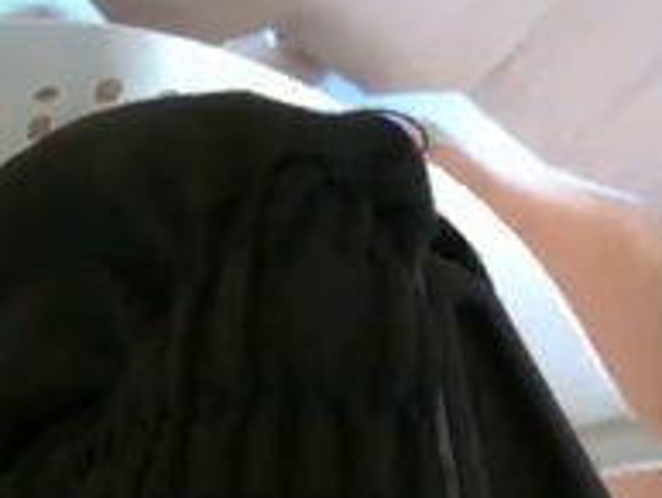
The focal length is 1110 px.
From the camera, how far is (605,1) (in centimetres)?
92.7

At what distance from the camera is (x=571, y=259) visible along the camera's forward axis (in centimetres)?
114.8

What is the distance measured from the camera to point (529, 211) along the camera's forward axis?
1146 mm

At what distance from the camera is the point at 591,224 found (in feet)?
3.830

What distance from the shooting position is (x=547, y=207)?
1.152 m
